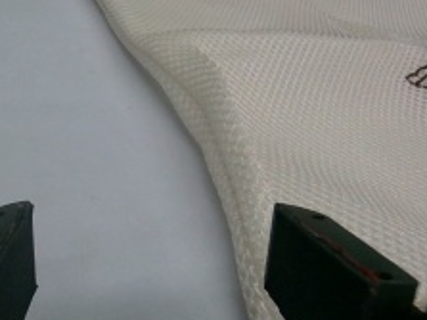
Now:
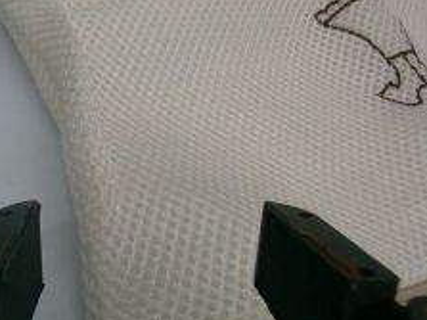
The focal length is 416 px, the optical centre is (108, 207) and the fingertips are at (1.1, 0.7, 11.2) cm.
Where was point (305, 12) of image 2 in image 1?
[397, 74]
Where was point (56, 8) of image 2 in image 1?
[196, 50]
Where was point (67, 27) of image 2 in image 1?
[207, 64]
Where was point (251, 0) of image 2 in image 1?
[351, 61]
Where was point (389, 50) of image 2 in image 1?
out of view
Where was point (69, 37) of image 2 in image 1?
[210, 71]
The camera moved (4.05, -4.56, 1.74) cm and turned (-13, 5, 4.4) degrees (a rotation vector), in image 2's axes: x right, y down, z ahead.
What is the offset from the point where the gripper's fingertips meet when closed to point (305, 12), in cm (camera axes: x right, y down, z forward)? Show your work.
Same point in image 1: (397, 74)
Lens distortion: small
Without the rotation = (397, 74) rotated by (13, -5, -4.4) degrees = (359, -51)
Parallax in y = -51 - 12 = -63 px
Pixels from centre = -51 - 207 = -258 px
Depth = (focal length × move down - pixels from centre × move ahead) / parallax = (416 × (-4.56) - (-258) × 1.74) / (-63) = (-1896.96 - (-448.92)) / (-63) = -1448.04 / (-63) = 23.0 cm
Right of the camera ≈ 11.0 cm
Down from the camera ≈ -10.9 cm
Offset = (right, down, depth) - fingertips = (11.0, -10.9, 23.0) - (1.1, 0.7, 11.2) = (9.9, -11.6, 11.8) cm
Between the fingers? no
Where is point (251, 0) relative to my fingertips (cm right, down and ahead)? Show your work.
Same point in image 1: (351, 61)
Lens distortion: small
Without the rotation = (351, 61) rotated by (13, -5, -4.4) degrees = (313, -65)
Parallax in y = -65 - 0 = -65 px
Pixels from centre = -65 - 207 = -272 px
Depth = (focal length × move down - pixels from centre × move ahead) / parallax = (416 × (-4.56) - (-272) × 1.74) / (-65) = (-1896.96 - (-473.28)) / (-65) = -1423.68 / (-65) = 21.9 cm
Right of the camera ≈ 7.6 cm
Down from the camera ≈ -11.0 cm
Offset = (right, down, depth) - fingertips = (7.6, -11.0, 21.9) - (1.1, 0.7, 11.2) = (6.5, -11.7, 10.7) cm
Between the fingers? no
